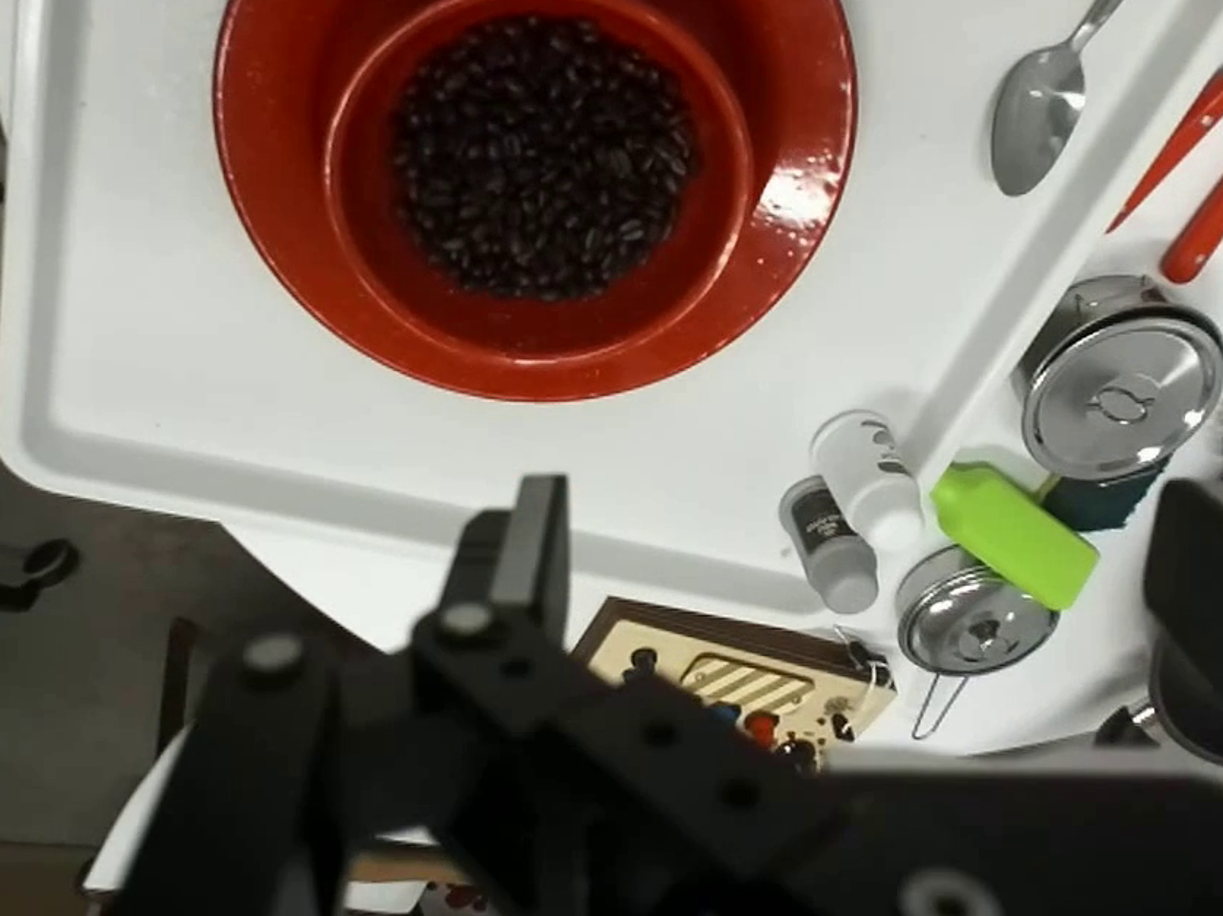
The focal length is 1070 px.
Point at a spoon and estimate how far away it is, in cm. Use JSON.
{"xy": [1044, 84], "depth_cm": 47.4}
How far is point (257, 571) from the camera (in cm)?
169.5
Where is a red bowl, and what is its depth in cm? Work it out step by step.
Position in the image: (493, 329)
Edge pixels: (325, 179), (751, 161)
Apparent span = sqrt((751 - 325)^2 + (179 - 161)^2) = 426 px
True span ≈ 17.2 cm
Distance = focal length * true span / apparent span = 1070 * 17.2 / 426 = 43.2 cm
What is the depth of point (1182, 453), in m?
0.637
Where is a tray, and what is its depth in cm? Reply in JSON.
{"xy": [187, 405], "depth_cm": 52.9}
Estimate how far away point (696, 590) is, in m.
0.635
